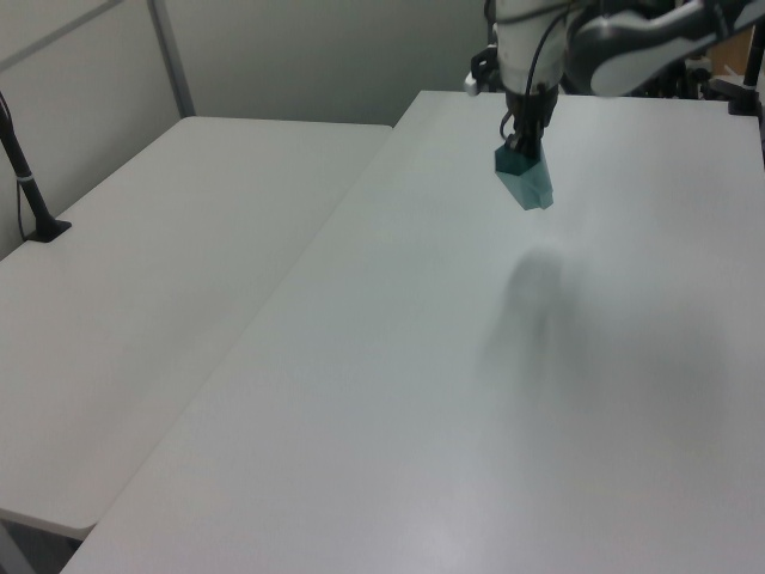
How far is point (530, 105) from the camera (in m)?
1.032
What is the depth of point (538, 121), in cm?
108.0
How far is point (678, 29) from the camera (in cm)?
81.6
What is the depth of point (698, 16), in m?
0.805
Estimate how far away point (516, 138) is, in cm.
108.3
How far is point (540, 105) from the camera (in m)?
1.033
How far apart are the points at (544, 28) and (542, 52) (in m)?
0.043
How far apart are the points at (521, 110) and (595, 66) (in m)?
0.205
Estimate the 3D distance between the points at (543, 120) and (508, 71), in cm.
15.4
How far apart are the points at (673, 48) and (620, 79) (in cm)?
6.4
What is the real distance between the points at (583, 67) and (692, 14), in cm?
12.6
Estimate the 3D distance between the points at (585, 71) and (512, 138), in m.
0.232
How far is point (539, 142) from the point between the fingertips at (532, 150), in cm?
2.4
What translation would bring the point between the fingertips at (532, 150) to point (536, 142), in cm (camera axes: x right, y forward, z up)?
-0.3, -4.2, 0.3
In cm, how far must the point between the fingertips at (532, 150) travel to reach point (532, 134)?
6.8
